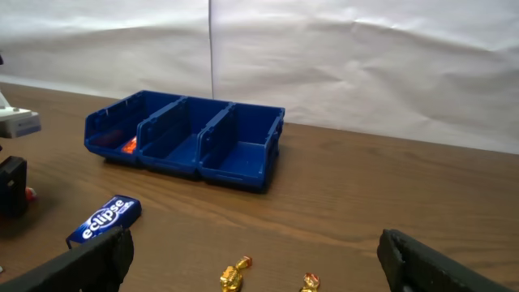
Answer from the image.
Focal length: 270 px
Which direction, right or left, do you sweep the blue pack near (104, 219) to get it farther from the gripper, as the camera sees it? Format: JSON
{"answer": "left"}

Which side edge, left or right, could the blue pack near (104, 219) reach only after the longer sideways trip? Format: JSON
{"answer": "right"}

